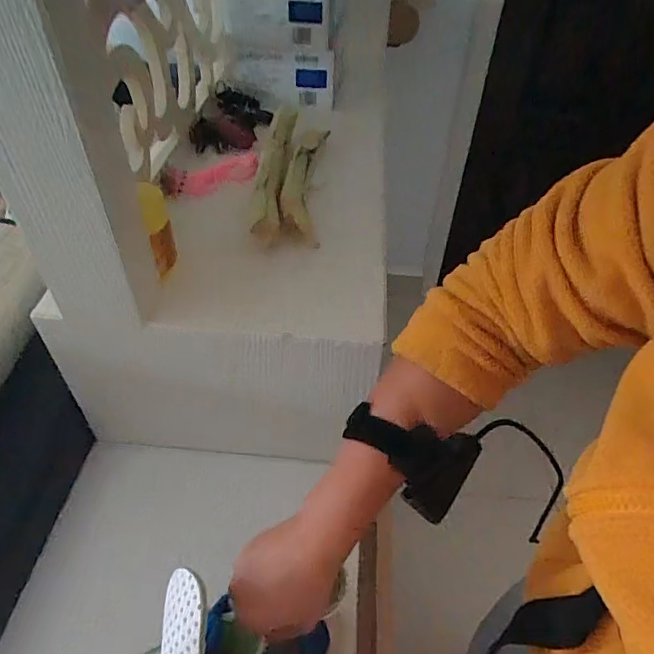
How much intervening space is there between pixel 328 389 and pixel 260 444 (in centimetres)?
13.1

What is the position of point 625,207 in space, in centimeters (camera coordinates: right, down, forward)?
(14.7, -5.9, 24.7)

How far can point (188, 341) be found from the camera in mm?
472

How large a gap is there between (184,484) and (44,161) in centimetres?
38.7

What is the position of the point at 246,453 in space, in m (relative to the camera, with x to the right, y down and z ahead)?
(-0.098, 0.154, 0.606)

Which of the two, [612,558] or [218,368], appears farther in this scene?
[218,368]

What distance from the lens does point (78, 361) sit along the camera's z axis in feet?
1.633

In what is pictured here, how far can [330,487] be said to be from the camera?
0.352 metres

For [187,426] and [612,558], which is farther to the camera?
[187,426]

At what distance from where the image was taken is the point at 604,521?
0.215 m

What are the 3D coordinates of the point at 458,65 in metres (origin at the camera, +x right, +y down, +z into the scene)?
(0.281, -0.557, 1.067)

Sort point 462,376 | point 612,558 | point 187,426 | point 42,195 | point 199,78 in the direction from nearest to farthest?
point 612,558
point 462,376
point 42,195
point 187,426
point 199,78

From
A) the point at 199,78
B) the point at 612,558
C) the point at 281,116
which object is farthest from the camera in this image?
the point at 199,78

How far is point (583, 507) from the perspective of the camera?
227 millimetres

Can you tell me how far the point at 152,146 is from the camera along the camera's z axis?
57.8 cm

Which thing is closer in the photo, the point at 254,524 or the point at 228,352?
the point at 228,352

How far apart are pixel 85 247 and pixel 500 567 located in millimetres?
1191

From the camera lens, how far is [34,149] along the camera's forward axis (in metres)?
0.346

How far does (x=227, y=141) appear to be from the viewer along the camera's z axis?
0.683 m

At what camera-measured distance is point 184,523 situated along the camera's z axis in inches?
22.73

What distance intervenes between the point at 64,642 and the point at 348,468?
0.371 metres

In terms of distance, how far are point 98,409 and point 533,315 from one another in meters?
0.456
